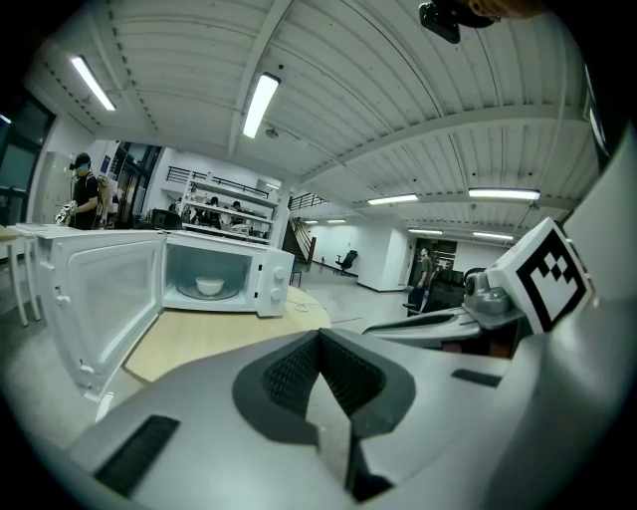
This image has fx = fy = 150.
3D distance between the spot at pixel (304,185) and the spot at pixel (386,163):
2.24 m
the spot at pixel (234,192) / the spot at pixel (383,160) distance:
2.99 m
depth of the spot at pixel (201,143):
2.37 m
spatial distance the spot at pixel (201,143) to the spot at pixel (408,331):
4.34 m
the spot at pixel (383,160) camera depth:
2.43 m
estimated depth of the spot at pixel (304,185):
3.93 m
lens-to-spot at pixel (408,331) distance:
0.10 m
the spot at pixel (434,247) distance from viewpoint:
4.99 m
